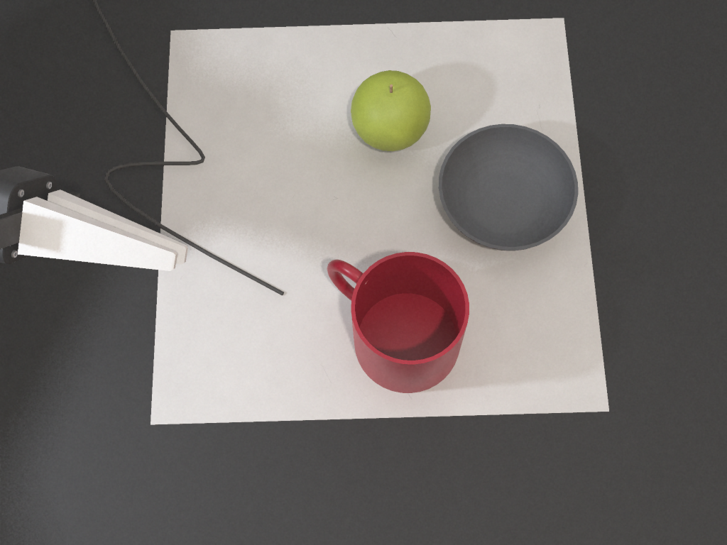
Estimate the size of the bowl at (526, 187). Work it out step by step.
True size ≈ 12.0 cm
Edge pixels: (439, 187), (577, 187)
Size in the image = 577 - 439 = 138 px
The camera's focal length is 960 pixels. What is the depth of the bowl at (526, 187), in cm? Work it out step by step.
Depth = focal length × true size / size in the image = 960 × 12.0 / 138 = 83.5 cm
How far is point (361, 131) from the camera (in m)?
0.847
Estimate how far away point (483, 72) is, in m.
0.910
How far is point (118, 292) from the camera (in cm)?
84.0
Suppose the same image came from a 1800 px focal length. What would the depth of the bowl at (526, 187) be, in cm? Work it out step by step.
Depth = focal length × true size / size in the image = 1800 × 12.0 / 138 = 156.5 cm
